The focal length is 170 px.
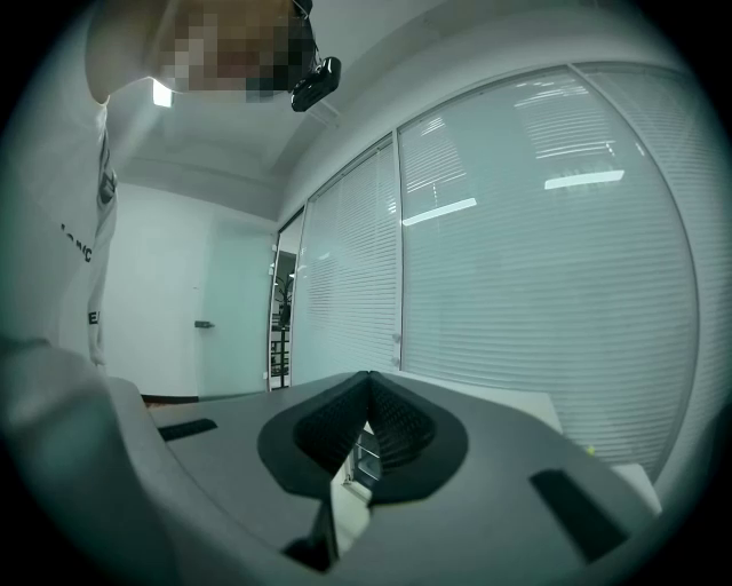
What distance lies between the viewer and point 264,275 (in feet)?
6.687

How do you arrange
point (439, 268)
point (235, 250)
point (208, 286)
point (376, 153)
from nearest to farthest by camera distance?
point (439, 268) → point (376, 153) → point (208, 286) → point (235, 250)

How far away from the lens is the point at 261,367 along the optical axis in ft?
6.146

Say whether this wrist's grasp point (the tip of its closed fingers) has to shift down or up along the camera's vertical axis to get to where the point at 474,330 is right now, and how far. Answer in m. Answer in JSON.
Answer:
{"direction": "down", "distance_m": 0.069}

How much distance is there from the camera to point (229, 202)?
1.760 m

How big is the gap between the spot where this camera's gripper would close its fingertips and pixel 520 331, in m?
0.525

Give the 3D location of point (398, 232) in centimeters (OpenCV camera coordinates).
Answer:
(14.1, -26.1, 74.5)

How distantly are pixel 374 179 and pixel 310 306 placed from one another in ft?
3.106

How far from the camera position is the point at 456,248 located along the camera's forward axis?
555 millimetres

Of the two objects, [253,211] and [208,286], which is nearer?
[208,286]

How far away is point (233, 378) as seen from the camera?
1.625m

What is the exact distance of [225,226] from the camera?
5.639 ft

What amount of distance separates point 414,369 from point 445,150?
0.936 m

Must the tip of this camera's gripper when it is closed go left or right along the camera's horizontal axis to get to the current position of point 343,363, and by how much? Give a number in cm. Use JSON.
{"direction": "left", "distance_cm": 12.0}

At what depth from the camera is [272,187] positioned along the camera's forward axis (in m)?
2.186

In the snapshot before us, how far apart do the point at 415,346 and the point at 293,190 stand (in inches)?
90.37

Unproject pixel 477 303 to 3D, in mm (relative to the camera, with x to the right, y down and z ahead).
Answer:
(346, 40, 488)

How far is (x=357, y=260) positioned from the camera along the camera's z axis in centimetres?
92.3

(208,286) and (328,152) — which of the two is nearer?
(328,152)

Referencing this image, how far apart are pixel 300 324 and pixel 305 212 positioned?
103.9 cm

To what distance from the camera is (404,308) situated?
0.680m

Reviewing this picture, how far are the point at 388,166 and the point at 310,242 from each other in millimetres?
837

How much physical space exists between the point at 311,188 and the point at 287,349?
6.497 ft

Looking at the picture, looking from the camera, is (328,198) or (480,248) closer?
(480,248)

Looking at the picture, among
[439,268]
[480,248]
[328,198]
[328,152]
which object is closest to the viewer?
[480,248]

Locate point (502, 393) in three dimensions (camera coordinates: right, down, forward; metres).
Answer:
(0.305, 0.230, 0.296)

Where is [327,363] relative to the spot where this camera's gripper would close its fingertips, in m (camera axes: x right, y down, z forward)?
(-0.232, 0.384, 0.881)
